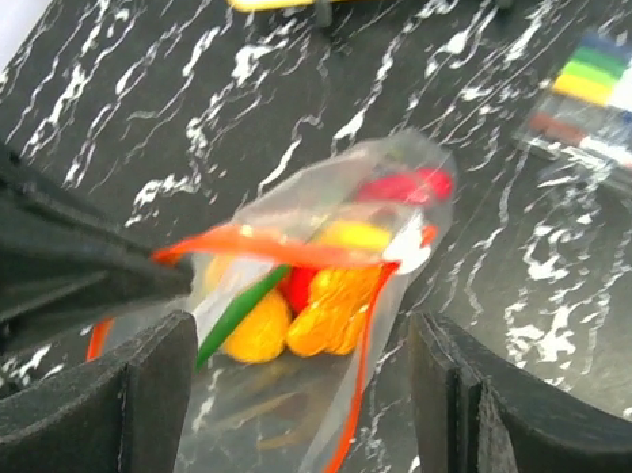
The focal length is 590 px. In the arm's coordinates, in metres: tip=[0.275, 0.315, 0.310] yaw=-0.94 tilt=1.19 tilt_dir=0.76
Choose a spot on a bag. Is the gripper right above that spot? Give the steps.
Bag: pixel (300, 331)
Going straight down, the gripper lands at: (442, 391)
Offset right in the image ≈ -0.090 m
Offset up in the image ≈ 0.041 m
Image right, in the arm's axes = (cos(yaw), sin(yaw)) = (cos(-0.94), sin(-0.94)) = (0.590, -0.808)
Image up, in the arm's axes = (-sin(yaw), cos(yaw)) = (0.808, 0.590)
Move = offset right × image right + offset up × image up = -0.090 × (0.590, -0.808) + 0.041 × (0.808, 0.590) = (-0.020, 0.097) m
Goal = tip + move = (0.275, 0.315) + (-0.020, 0.097) = (0.255, 0.412) m
Distance to move = √((-0.020)² + 0.097²) = 0.099 m
Lined up (within 0.02 m)? 0.099 ≥ 0.02, so no
